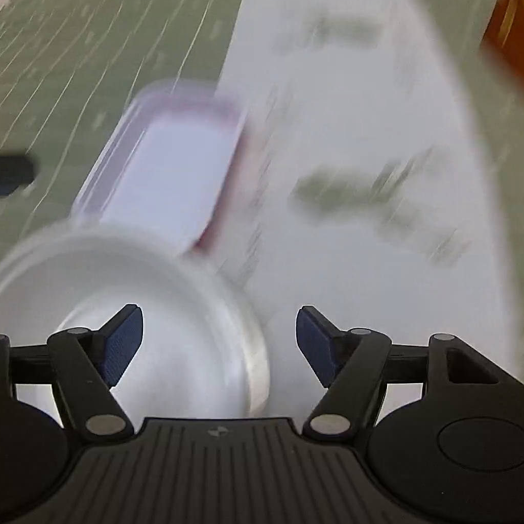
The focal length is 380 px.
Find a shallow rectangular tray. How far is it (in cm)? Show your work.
Location: (172, 168)
Edge pixels: (111, 137), (226, 180)
Size in the image = √((226 - 111)² + (180 - 137)²) = 123 px
True size ≈ 11.4 cm
Depth = focal length · true size / size in the image = 380 · 11.4 / 123 = 35.2 cm
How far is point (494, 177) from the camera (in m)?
0.309
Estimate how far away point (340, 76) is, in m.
0.399
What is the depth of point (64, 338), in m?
0.093
